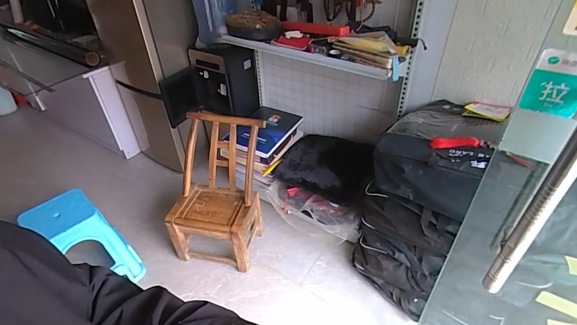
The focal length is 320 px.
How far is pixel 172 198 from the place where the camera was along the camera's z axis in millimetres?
2029

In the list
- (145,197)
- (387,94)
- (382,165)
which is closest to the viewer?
(382,165)

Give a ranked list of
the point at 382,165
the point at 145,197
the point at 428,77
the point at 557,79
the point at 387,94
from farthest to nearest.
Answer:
the point at 145,197
the point at 387,94
the point at 428,77
the point at 382,165
the point at 557,79

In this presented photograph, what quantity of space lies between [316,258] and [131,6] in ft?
5.671

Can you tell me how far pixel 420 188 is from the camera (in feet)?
3.735

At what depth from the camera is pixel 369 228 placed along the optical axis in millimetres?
1496

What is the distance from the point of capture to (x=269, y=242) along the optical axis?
1868mm

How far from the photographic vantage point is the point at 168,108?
1972mm

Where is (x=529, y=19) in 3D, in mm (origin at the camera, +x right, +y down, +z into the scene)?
(840, -496, 1131)

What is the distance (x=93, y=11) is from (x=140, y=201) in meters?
1.279

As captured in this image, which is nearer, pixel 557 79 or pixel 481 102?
pixel 557 79

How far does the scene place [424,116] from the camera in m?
1.373

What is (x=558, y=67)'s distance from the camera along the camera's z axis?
0.510 m

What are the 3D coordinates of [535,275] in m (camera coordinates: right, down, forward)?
(0.799, 0.364, 1.062)

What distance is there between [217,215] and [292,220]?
43.7 centimetres

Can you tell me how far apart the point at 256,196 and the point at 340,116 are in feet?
2.309

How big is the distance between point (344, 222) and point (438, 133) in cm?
68.1

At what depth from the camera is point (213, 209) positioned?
1645 millimetres

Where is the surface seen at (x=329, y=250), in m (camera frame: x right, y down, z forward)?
(0.224, 0.477, 1.773)

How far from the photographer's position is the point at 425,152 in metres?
1.180

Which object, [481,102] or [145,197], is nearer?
[481,102]

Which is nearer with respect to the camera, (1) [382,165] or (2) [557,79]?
(2) [557,79]

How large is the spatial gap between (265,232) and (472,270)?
107.6 centimetres
